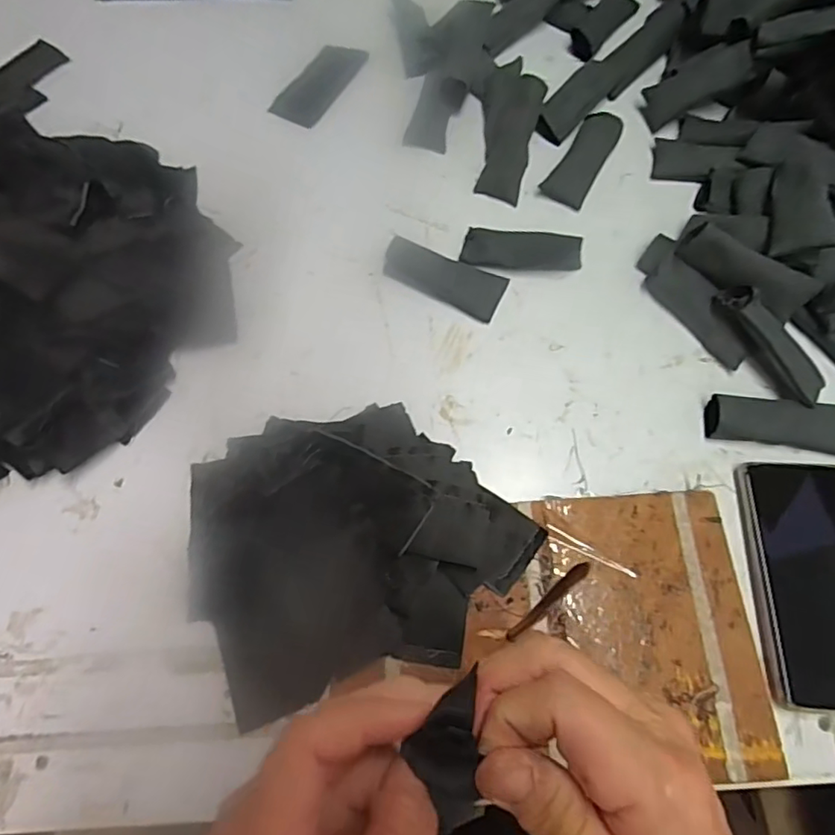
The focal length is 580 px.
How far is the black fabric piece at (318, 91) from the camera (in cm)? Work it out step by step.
Opposite edges: (348, 47), (287, 121)
True size ≈ 9.9 cm
Size in the image = √((348 − 287)² + (121 − 47)²) = 96 px
Depth = focal length × true size / size in the image = 580 × 9.9 / 96 = 59.8 cm
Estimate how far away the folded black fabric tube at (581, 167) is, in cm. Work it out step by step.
Opposite edges: (607, 113), (557, 202)
True size ≈ 9.6 cm
Size in the image = √((607 − 557)² + (202 − 113)²) = 102 px
Depth = focal length × true size / size in the image = 580 × 9.6 / 102 = 54.6 cm
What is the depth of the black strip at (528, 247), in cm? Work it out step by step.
Opposite edges: (462, 247), (581, 256)
True size ≈ 10.2 cm
Size in the image = √((581 − 462)² + (256 − 247)²) = 119 px
Depth = focal length × true size / size in the image = 580 × 10.2 / 119 = 49.7 cm
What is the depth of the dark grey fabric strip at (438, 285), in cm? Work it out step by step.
Opposite edges: (384, 257), (499, 301)
True size ≈ 10.5 cm
Size in the image = √((499 − 384)² + (301 − 257)²) = 123 px
Depth = focal length × true size / size in the image = 580 × 10.5 / 123 = 49.5 cm
